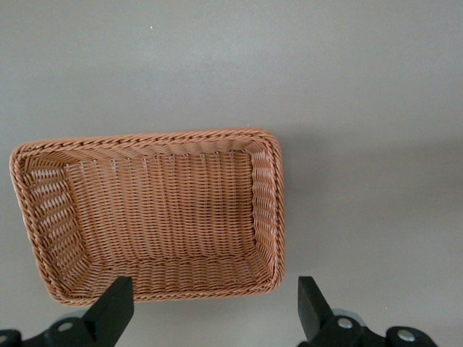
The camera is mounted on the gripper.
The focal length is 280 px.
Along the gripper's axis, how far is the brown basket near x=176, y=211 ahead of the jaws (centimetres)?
Approximately 26.3 centimetres.
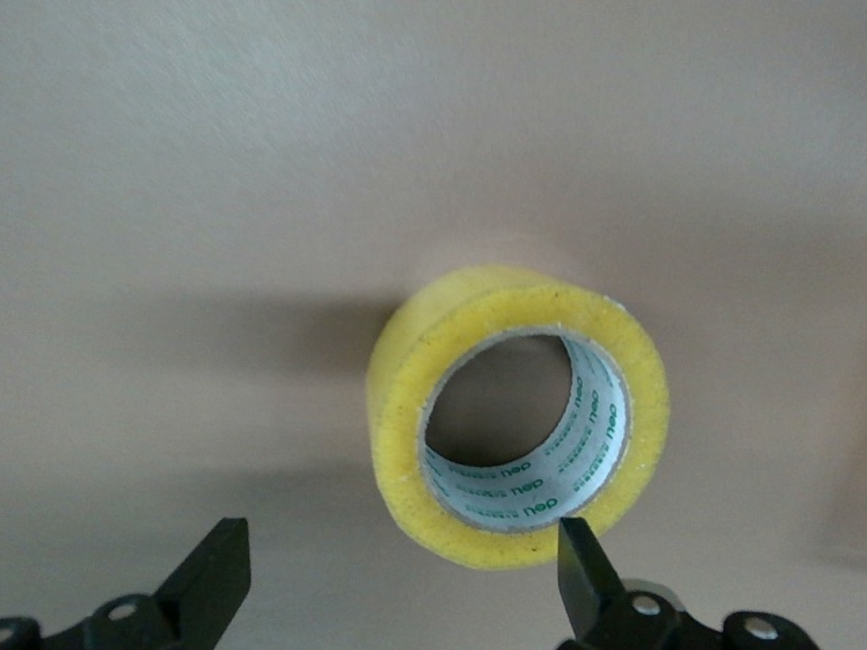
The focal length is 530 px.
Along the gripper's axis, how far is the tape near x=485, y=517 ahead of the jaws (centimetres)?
Approximately 2.3 centimetres.
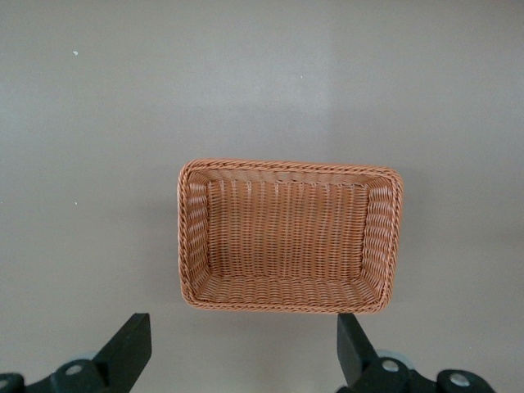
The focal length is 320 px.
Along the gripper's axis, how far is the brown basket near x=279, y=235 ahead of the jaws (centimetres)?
Approximately 37.9 centimetres.
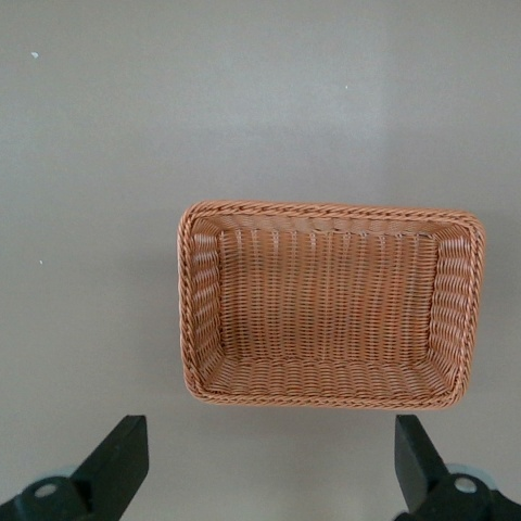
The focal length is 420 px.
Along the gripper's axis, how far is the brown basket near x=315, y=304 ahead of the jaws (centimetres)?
Approximately 36.9 centimetres.
